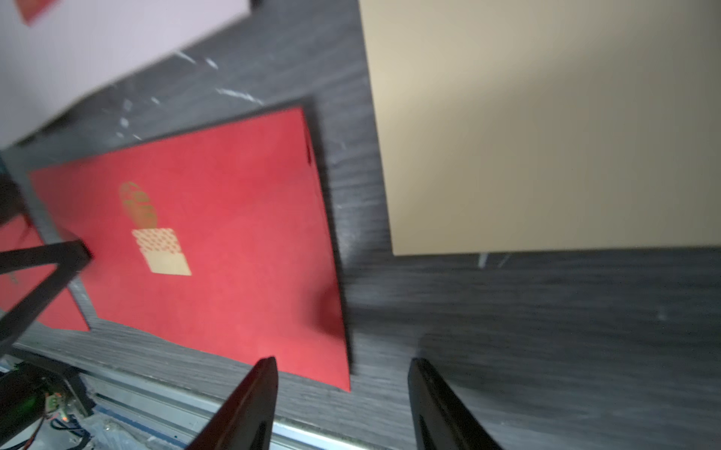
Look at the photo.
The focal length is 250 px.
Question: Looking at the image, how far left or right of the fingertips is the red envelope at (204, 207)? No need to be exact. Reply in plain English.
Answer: Centering the tool tip on the red envelope at (204, 207) calls for a sideways translation of 7 centimetres to the left.

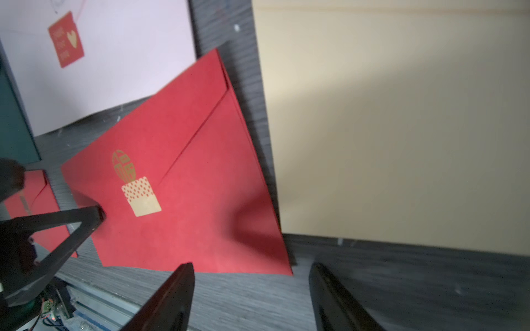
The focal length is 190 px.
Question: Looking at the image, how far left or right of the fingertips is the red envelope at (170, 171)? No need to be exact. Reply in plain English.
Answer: Centering the tool tip on the red envelope at (170, 171) calls for a sideways translation of 6 centimetres to the left.

